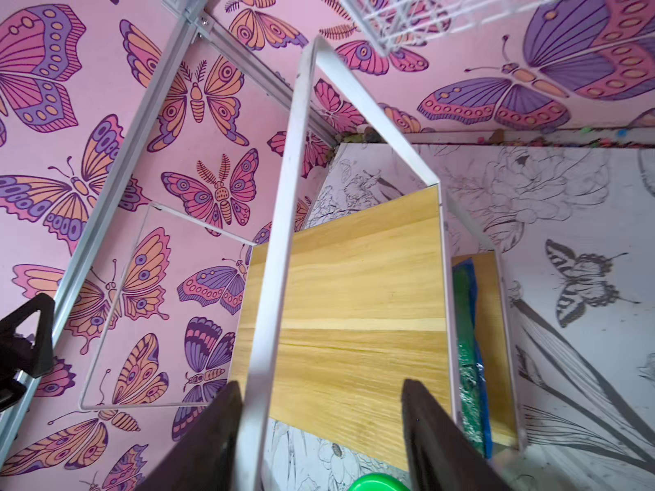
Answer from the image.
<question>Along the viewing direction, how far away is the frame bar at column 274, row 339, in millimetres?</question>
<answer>95 millimetres.</answer>
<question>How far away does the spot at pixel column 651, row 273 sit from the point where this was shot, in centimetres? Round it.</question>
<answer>28 centimetres.</answer>
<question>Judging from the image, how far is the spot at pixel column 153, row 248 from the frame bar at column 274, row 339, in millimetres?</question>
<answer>593 millimetres.</answer>
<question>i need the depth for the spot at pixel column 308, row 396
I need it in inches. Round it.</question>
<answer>10 inches.</answer>
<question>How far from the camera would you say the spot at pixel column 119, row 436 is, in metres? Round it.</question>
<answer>0.63 metres.</answer>
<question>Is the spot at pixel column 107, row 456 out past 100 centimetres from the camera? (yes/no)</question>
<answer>No.</answer>
